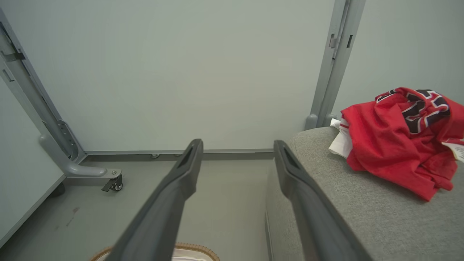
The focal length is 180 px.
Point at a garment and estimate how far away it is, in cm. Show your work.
Position in the image: (395, 141)
Edge pixels: (382, 178), (419, 90)
Apparent size = sqrt((419 - 382)^2 + (178 - 90)^2) = 95 px
True size: about 12.3 cm
Depth = focal length * true size / apparent size = 180 * 12.3 / 95 = 23.3 cm
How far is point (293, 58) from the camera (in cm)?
55.1
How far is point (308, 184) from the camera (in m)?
0.076
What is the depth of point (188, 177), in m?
0.085
